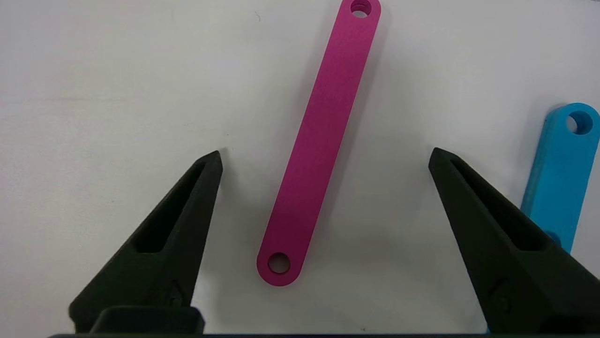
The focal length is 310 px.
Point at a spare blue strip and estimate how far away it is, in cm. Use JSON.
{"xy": [560, 173], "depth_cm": 12.0}
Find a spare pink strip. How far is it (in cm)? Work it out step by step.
Location: (318, 145)
Edges: (297, 134), (340, 147)
Size in the image = √((340 − 297)² + (147 − 134)²) = 45 px
Actual size ≈ 1.8 cm
Depth = focal length × actual size / size in the image = 310 × 1.8 / 45 = 12.4 cm
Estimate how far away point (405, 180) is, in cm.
12.9
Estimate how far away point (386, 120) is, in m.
0.132
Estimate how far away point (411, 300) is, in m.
0.122
